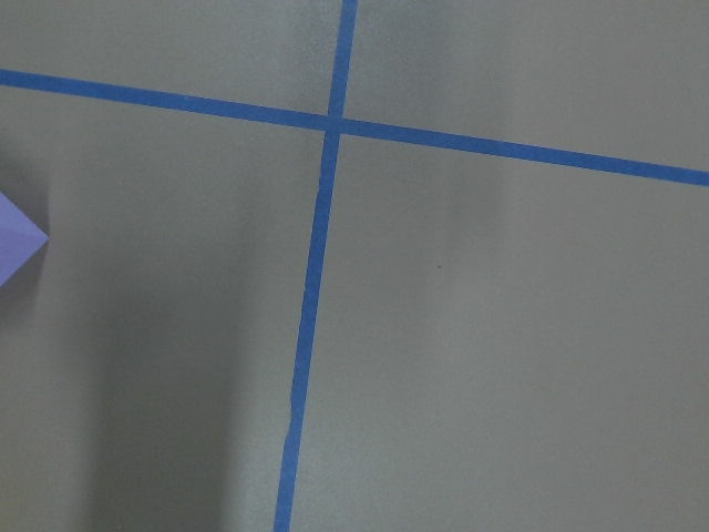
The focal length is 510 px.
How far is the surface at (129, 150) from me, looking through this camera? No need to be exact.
around 328 mm
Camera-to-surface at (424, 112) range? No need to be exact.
around 343 mm
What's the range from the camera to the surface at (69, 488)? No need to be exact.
around 322 mm
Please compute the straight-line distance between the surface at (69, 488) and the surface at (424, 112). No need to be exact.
around 334 mm
